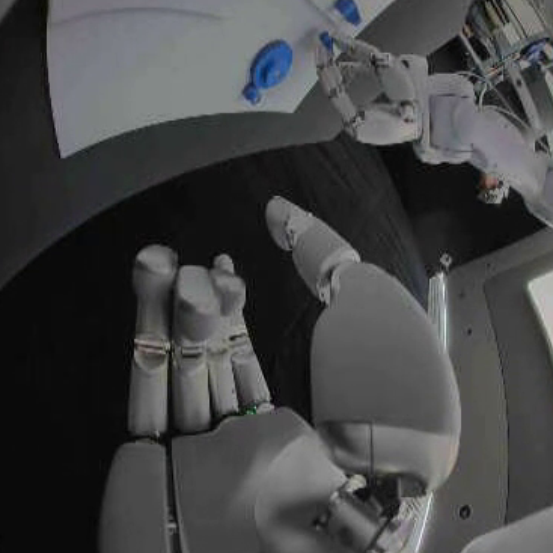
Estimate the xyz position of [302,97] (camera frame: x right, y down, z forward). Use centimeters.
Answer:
(5.0, -28.0, 34.0)

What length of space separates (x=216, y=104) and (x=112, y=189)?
0.164 meters

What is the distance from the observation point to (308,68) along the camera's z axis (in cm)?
26.8

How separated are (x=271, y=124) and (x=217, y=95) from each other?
19.2 cm

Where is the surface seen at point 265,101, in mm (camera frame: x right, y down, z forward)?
(-17, -230, 290)

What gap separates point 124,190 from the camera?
230mm

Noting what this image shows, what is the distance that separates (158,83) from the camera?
0.144 m

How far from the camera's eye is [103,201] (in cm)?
20.8

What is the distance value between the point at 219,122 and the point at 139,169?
13.0 centimetres

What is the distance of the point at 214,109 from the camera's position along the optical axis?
0.234 meters

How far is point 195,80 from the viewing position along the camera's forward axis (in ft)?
0.566

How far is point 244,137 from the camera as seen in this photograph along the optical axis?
362 mm

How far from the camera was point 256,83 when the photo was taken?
0.721 feet

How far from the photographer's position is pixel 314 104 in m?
0.407

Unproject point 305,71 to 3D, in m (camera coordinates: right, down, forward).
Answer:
(0.047, -0.272, 0.273)
